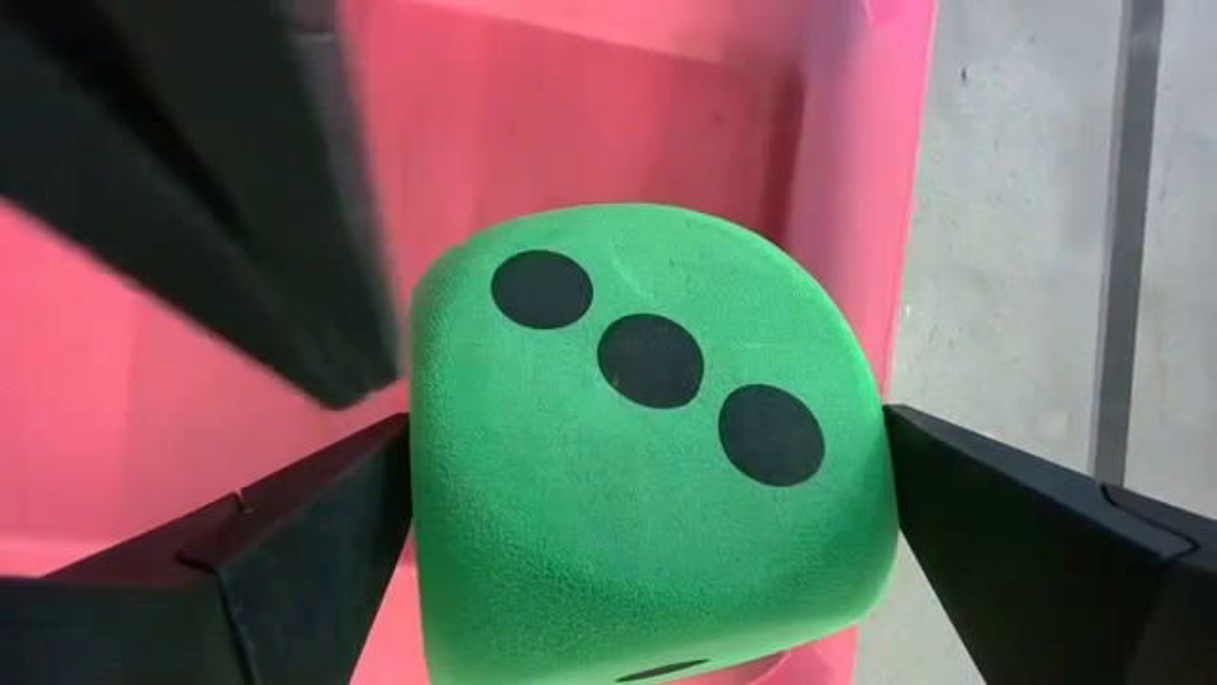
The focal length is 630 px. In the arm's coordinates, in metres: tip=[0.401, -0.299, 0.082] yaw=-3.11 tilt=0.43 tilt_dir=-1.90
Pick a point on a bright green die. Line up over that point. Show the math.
Bright green die: pixel (647, 438)
Spot straight below the gripper: (667, 445)
Offset right in the picture ≈ -0.007 m
Offset up in the picture ≈ 0.003 m
Picture right, in the arm's axes = (cos(yaw), sin(yaw)) = (cos(-3.11), sin(-3.11)) = (-1.000, -0.032)
Picture up, in the arm's axes = (-sin(yaw), cos(yaw)) = (0.032, -1.000)
Move = offset right × picture right + offset up × picture up = -0.007 × (-1.000, -0.032) + 0.003 × (0.032, -1.000) = (0.007, -0.003) m
Goal = tip + move = (0.401, -0.299) + (0.007, -0.003) = (0.408, -0.302) m
Length of the move = √(0.007² + (-0.003)²) = 0.008 m
Already lined up (within 0.02 m)? 0.008 < 0.02, so yes
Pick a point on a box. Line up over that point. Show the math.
Box: pixel (569, 115)
Spot straight below the gripper: (667, 445)
Offset right in the picture ≈ -0.009 m
Offset up in the picture ≈ 0.091 m
Picture right, in the arm's axes = (cos(yaw), sin(yaw)) = (cos(-3.11), sin(-3.11)) = (-1.000, -0.032)
Picture up, in the arm's axes = (-sin(yaw), cos(yaw)) = (0.032, -1.000)
Move = offset right × picture right + offset up × picture up = -0.009 × (-1.000, -0.032) + 0.091 × (0.032, -1.000) = (0.012, -0.091) m
Goal = tip + move = (0.401, -0.299) + (0.012, -0.091) = (0.413, -0.390) m
Length of the move = √(0.012² + (-0.091)²) = 0.092 m
Already lined up (within 0.02 m)? 0.092 ≥ 0.02, so no
